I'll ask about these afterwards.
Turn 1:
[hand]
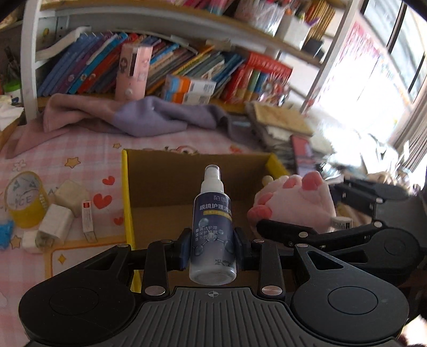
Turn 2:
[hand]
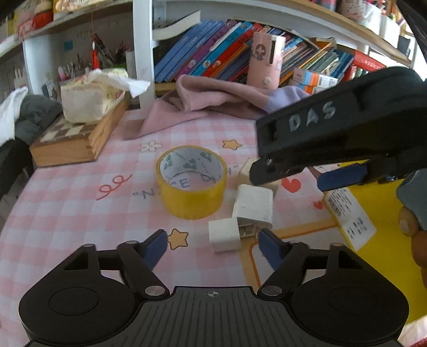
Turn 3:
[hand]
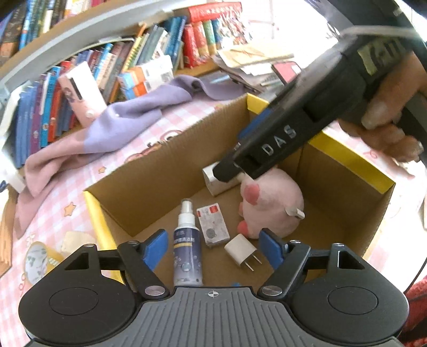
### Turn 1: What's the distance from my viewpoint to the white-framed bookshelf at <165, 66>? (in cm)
52

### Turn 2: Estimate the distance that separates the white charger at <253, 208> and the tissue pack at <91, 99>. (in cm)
31

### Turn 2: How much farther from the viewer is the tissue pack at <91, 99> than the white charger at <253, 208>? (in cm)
6

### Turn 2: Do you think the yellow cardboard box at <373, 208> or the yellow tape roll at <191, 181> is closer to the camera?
yellow cardboard box

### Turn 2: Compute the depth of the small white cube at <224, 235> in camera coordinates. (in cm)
18

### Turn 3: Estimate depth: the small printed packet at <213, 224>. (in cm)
25

